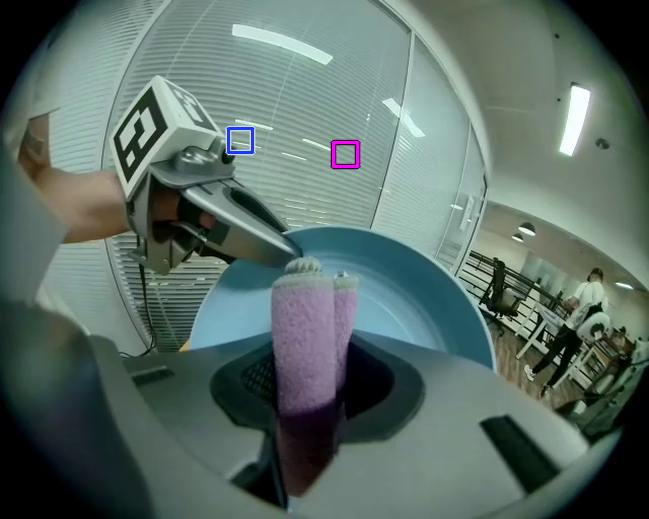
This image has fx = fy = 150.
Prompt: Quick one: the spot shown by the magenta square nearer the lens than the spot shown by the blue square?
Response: no

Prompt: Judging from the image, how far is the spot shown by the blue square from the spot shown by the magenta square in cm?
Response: 38.1 cm

